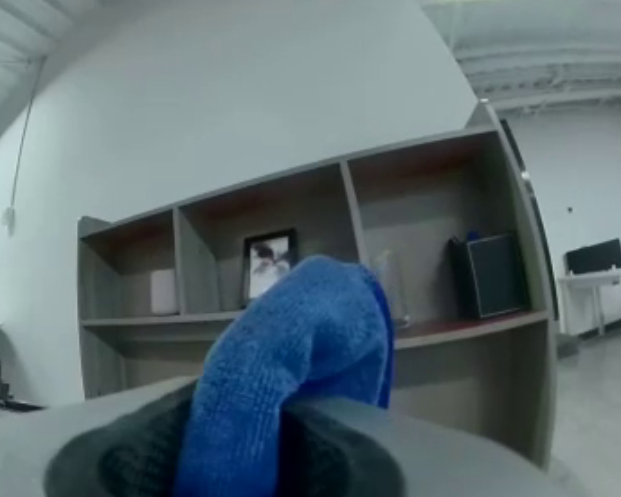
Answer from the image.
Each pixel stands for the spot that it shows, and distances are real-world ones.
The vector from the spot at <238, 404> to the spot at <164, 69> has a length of 108 cm.
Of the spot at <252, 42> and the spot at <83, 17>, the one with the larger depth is the spot at <83, 17>.
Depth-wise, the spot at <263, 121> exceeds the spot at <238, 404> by 57 cm.
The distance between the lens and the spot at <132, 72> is 80 cm.
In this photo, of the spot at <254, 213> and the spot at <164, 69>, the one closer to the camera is the spot at <254, 213>.
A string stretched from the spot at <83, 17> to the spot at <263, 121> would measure 182 cm.
